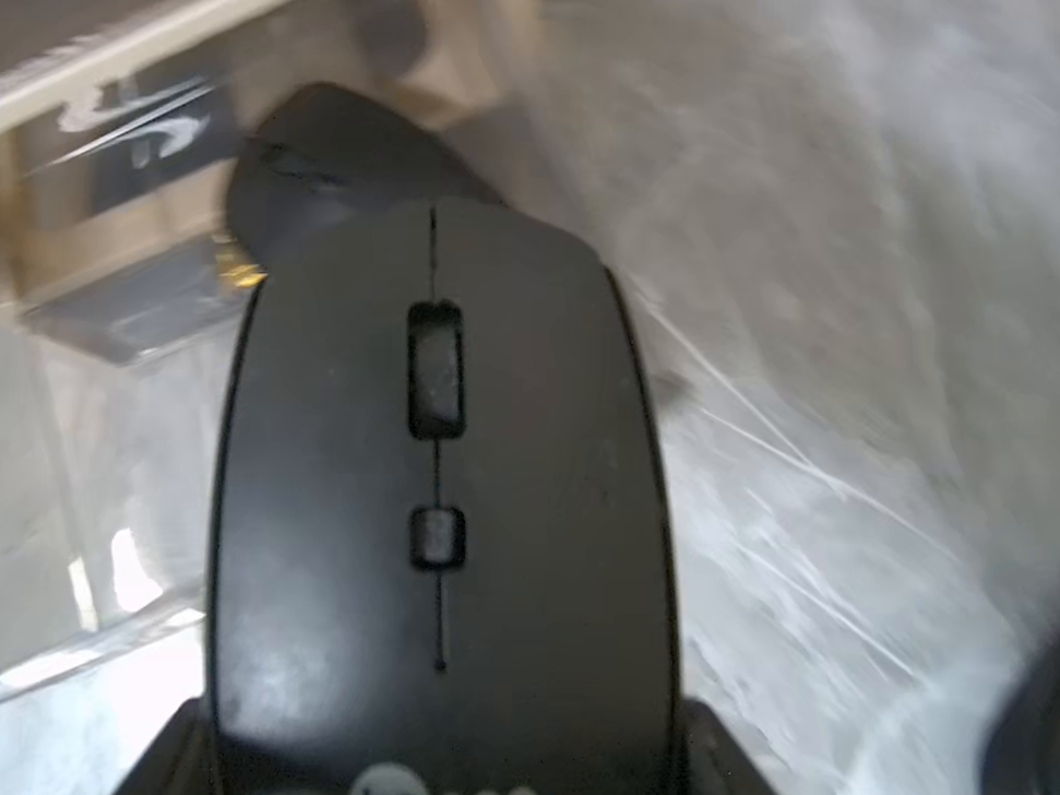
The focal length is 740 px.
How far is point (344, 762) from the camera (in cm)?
7.8
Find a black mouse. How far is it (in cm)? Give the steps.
Pixel: (445, 683)
Endpoints: (210, 589), (673, 589)
Apparent size = 673 - 210 = 463 px
True size ≈ 5.3 cm
Depth = focal length · true size / apparent size = 740 · 5.3 / 463 = 8.5 cm
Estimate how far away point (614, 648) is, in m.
0.083
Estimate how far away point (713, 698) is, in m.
0.253
